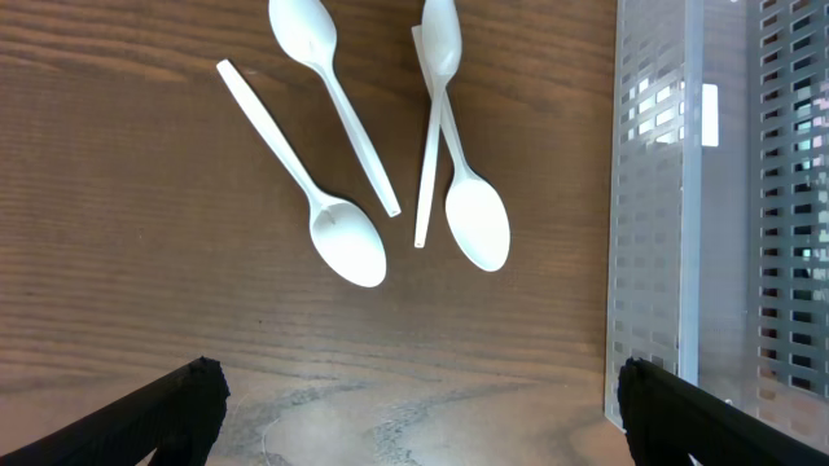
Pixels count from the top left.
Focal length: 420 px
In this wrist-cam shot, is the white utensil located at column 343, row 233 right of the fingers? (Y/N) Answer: N.
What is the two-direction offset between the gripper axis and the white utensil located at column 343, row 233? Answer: 4.4cm left; 4.0cm down.
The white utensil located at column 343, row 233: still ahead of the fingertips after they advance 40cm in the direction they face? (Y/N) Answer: N.
